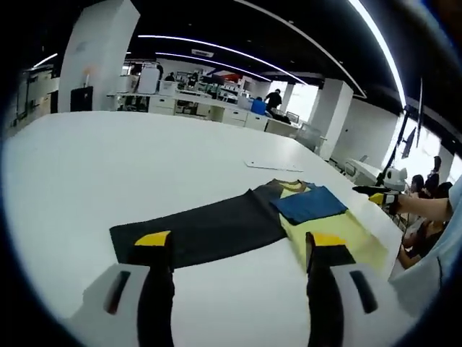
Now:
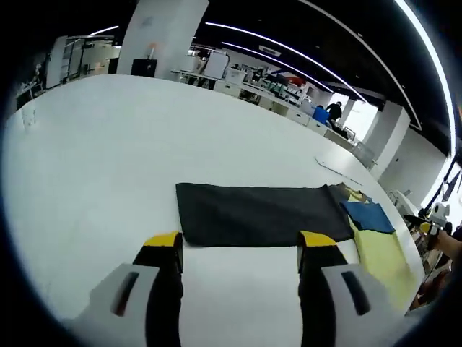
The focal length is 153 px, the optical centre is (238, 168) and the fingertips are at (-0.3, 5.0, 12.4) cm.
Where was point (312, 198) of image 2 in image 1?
[236, 208]
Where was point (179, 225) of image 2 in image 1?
[119, 261]
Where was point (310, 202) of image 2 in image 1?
[232, 213]
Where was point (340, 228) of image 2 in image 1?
[271, 229]
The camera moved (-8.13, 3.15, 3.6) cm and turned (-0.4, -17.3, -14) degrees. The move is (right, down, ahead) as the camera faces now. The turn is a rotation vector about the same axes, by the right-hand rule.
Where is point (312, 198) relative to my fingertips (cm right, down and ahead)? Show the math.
Match in image 1: (236, 208)
Lens distortion: too large to triangulate
Estimated depth ≈ 28.1 cm
Right of the camera ≈ 15.2 cm
Down from the camera ≈ 6.0 cm
From the fingertips = (right, down, depth) − fingertips = (15.2, 6.0, 28.1) − (-0.3, 5.0, 12.4) = (15.5, 1.0, 15.7) cm
Between the fingers? no
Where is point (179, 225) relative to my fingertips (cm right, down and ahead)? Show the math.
Match in image 1: (119, 261)
Lens distortion: too large to triangulate
Estimated depth ≈ 14.9 cm
Right of the camera ≈ -6.4 cm
Down from the camera ≈ 6.1 cm
From the fingertips = (right, down, depth) − fingertips = (-6.4, 6.1, 14.9) − (-0.3, 5.0, 12.4) = (-6.1, 1.1, 2.5) cm
Between the fingers? no
